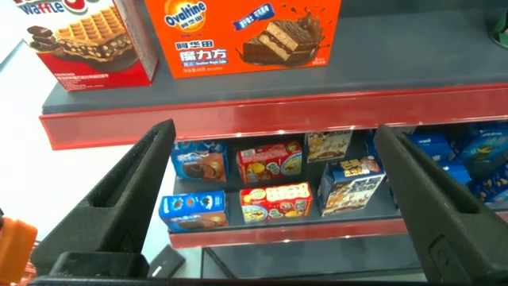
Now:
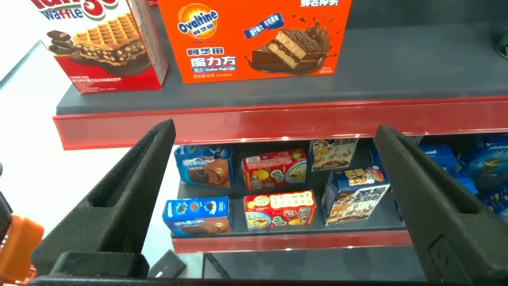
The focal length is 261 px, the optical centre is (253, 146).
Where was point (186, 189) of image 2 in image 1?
[182, 184]
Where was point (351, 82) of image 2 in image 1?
[344, 73]
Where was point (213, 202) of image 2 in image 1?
[209, 197]
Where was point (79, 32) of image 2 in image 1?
[61, 28]
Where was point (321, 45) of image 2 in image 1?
[314, 36]
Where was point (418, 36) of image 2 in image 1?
[412, 24]
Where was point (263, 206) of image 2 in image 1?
[259, 200]
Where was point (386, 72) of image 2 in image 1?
[379, 62]
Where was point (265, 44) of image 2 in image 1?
[256, 35]
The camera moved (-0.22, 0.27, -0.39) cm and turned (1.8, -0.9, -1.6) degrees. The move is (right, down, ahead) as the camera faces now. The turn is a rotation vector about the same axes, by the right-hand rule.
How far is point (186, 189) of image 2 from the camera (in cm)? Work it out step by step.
Match in image 1: (182, 184)
Lens distortion: small
Corrected for the turn = (182, 184) rotated by (-1.8, 0.9, 1.6) degrees = (185, 190)
Parallax in x = 185 - 186 = -1 px, too small to triangulate
Depth by eye ≈ 61.5 cm
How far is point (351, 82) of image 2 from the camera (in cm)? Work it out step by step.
Match in image 1: (344, 73)
Lens distortion: small
Corrected for the turn = (344, 73) rotated by (-1.8, 0.9, 1.6) degrees = (350, 84)
Parallax in y = 84 - 82 = 2 px, too small to triangulate
Depth by eye ≈ 26.1 cm
